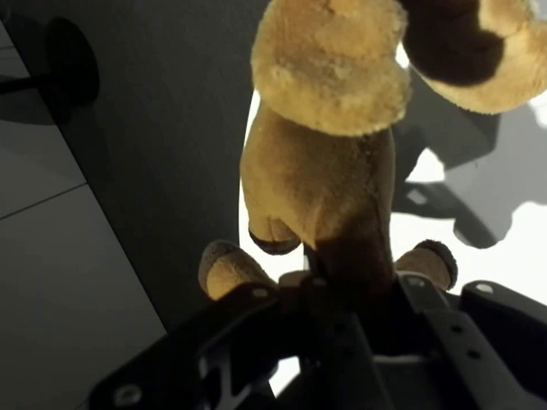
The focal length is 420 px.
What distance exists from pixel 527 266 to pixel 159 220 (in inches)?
60.03

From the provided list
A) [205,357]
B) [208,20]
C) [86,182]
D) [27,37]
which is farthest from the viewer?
[86,182]

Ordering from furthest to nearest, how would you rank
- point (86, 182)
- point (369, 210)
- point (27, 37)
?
point (86, 182) > point (27, 37) > point (369, 210)

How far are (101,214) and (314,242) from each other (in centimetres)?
206.1

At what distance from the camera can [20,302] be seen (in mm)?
1784

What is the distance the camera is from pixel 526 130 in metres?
0.24

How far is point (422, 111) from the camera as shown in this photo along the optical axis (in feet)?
0.87

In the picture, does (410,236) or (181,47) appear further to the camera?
(181,47)

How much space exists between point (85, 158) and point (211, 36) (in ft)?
3.17

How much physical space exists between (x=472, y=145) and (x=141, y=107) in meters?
1.33

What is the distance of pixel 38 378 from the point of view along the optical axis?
1805mm

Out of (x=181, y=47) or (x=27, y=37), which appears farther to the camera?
(x=27, y=37)

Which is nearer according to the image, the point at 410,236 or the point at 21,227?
the point at 410,236

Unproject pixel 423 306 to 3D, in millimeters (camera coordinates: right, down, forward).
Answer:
(40, 27, 114)

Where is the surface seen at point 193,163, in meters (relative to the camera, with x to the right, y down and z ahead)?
(-0.267, -0.140, 1.389)

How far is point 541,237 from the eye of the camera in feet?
0.83

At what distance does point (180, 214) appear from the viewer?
5.118 feet

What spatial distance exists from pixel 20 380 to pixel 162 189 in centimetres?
106.8

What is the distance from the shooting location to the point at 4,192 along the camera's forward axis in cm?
177.9

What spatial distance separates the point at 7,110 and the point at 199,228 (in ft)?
3.48

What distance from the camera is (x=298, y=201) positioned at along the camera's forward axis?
0.432 feet

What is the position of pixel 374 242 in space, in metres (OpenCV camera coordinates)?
(0.031, 0.012, 0.128)

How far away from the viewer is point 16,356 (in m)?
1.76
